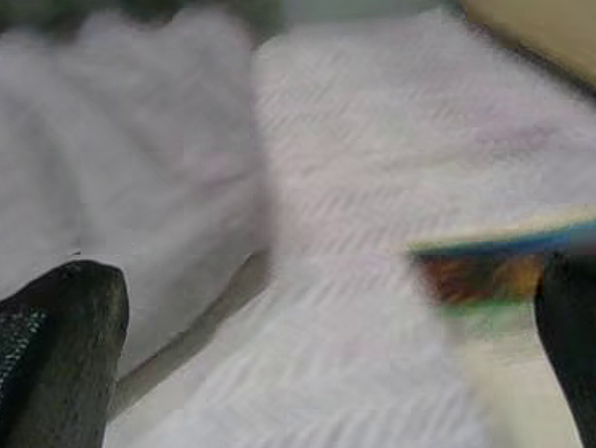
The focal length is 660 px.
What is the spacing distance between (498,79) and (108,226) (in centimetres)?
58.7

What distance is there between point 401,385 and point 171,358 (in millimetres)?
171

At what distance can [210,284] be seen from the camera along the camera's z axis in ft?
1.66

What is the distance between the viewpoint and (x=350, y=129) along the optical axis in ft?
2.65

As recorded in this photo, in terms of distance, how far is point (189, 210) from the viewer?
56.2 centimetres

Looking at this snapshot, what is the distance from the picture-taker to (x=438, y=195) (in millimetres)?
675

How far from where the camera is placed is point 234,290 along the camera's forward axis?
55.3cm

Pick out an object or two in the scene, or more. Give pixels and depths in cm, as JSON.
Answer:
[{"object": "booklet", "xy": [514, 324], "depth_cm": 51.9}]

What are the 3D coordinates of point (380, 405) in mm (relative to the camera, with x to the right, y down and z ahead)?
(57, 126, 454)

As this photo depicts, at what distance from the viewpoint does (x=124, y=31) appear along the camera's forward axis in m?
0.98

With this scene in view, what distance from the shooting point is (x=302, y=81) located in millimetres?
927

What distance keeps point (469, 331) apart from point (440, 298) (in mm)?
42

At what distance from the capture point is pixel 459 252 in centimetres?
59.6

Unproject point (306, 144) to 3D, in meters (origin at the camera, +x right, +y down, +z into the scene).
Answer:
(0.010, -0.095, 0.783)

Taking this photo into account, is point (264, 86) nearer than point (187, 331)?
No

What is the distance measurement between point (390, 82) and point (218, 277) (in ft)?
1.65

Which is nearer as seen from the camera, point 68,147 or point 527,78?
point 68,147

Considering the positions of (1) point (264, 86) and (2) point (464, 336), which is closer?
(2) point (464, 336)
